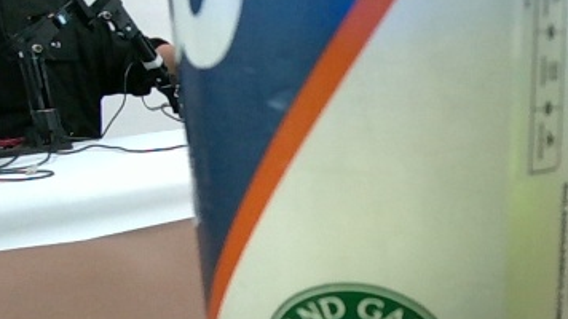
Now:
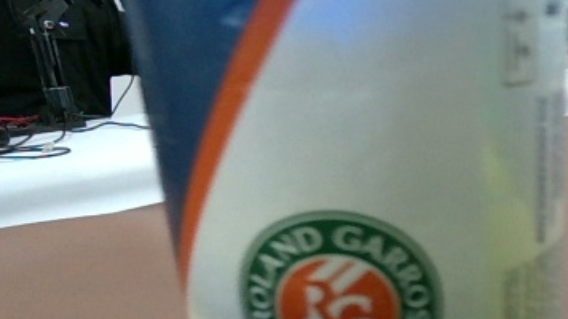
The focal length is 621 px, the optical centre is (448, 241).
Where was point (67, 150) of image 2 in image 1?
[50, 173]
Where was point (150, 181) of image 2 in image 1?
[132, 206]
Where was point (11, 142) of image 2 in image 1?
out of view
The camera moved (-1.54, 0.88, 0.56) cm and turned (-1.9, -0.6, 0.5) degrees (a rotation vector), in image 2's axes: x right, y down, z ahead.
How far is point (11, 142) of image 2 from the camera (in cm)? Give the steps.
Same point in image 1: out of view, so can't triangulate
Depth by eye ≈ 96.9 cm
